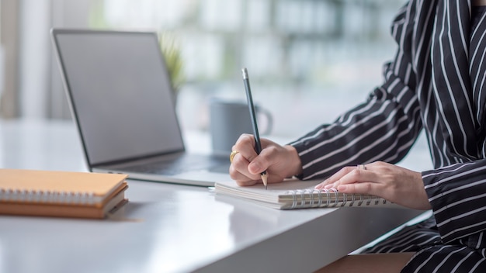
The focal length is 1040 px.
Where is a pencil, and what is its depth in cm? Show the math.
Location: (254, 121)
Endpoints: (243, 68), (266, 188)
Span in pixels = √((266 - 243)² + (188 - 68)²) = 122 px
Physical span ≈ 17.5 cm
Depth = focal length × physical span / span in pixels = 1040 × 17.5 / 122 = 149.2 cm
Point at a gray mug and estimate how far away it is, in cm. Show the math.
Location: (234, 122)
Endpoints: (210, 130), (269, 112)
Span in pixels = √((269 - 210)² + (130 - 112)²) = 62 px
Physical span ≈ 11.3 cm
Depth = focal length × physical span / span in pixels = 1040 × 11.3 / 62 = 189.5 cm
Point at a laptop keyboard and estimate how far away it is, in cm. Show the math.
Location: (183, 164)
Endpoints: (125, 168), (228, 162)
Span in pixels = √((228 - 125)² + (168 - 162)²) = 103 px
Physical span ≈ 17.1 cm
Depth = focal length × physical span / span in pixels = 1040 × 17.1 / 103 = 172.7 cm
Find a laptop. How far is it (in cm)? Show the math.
Location: (128, 108)
Endpoints: (66, 29), (185, 184)
Span in pixels = √((185 - 66)² + (184 - 29)²) = 195 px
Physical span ≈ 33.6 cm
Depth = focal length × physical span / span in pixels = 1040 × 33.6 / 195 = 179.2 cm
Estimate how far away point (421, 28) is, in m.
1.71
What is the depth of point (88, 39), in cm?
178.5
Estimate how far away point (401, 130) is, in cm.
173.9
